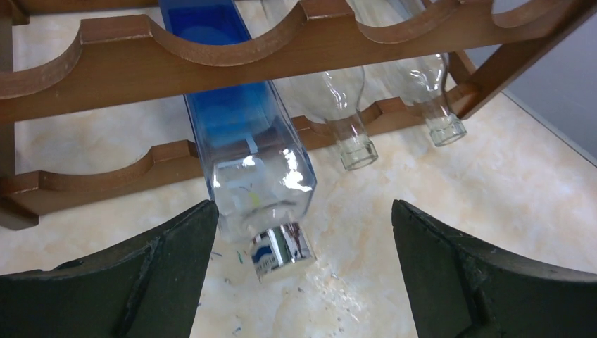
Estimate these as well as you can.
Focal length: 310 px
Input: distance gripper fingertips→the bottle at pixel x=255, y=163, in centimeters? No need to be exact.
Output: 4 cm, roughly.
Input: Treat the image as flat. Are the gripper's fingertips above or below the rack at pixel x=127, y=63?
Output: The gripper's fingertips appear below the rack at pixel x=127, y=63 in the image.
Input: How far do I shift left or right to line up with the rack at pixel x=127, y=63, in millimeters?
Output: Maybe 77 mm to the left.
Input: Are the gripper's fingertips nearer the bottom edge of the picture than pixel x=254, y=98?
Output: Yes.
